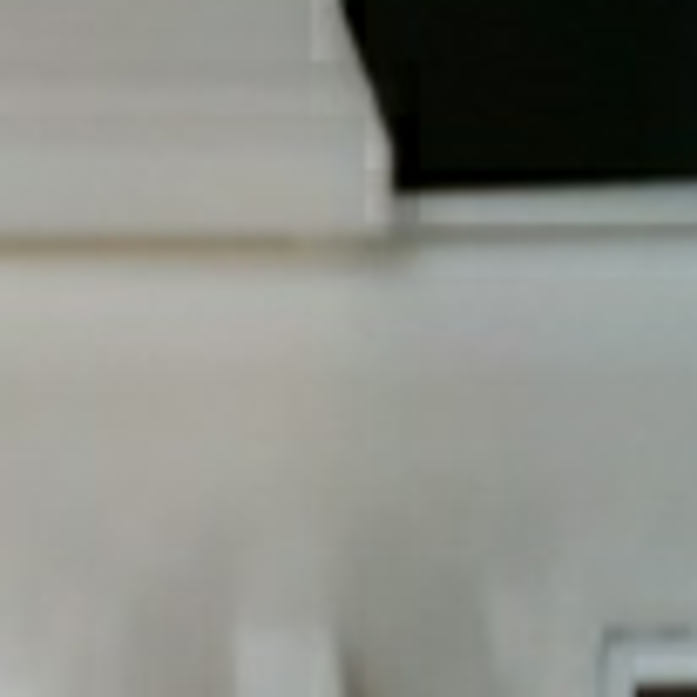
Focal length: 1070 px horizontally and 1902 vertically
depth of the spot at (328, 179)
1. 7.8 cm
2. 20.8 cm
3. 12.7 cm
=> 1
Could you estimate how far the spot at (416, 57) is from the camera?
1. 13.2 cm
2. 8.0 cm
=> 1
Can you tell me which is farther away, the spot at (307, 199) or the spot at (531, 3)?
1. the spot at (531, 3)
2. the spot at (307, 199)
=> 1
